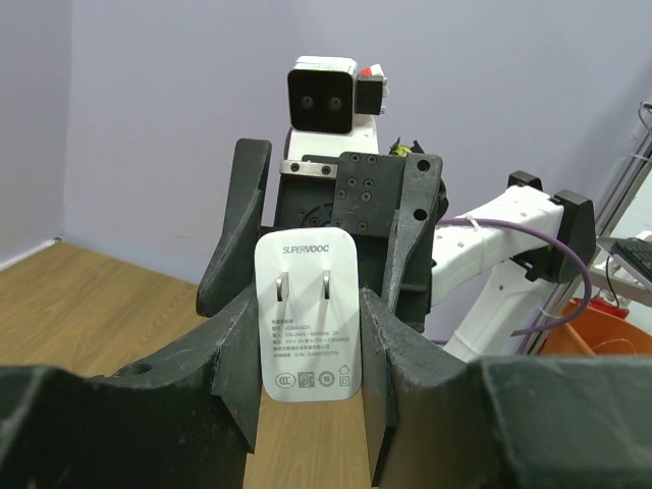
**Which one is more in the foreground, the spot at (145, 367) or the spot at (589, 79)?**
the spot at (145, 367)

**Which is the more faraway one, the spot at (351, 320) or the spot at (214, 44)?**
the spot at (214, 44)

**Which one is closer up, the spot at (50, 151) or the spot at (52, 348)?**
the spot at (52, 348)

